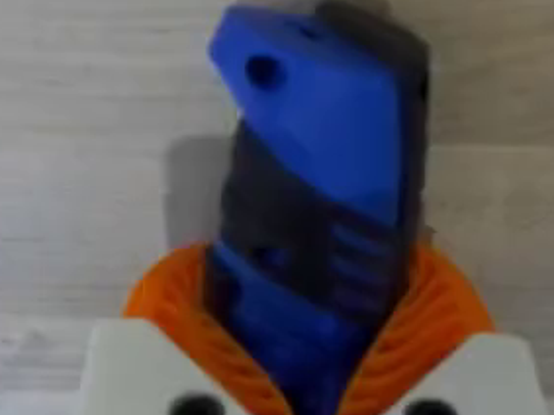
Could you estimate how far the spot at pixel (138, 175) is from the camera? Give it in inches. roughly 7.6 inches
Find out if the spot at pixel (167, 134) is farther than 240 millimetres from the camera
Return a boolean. false
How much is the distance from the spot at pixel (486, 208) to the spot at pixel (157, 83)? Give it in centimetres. roughly 9.6 centimetres
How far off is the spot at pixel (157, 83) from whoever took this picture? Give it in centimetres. roughly 17.9 centimetres
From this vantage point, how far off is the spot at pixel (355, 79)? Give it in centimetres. roughly 14.5 centimetres
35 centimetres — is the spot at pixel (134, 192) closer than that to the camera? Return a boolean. true
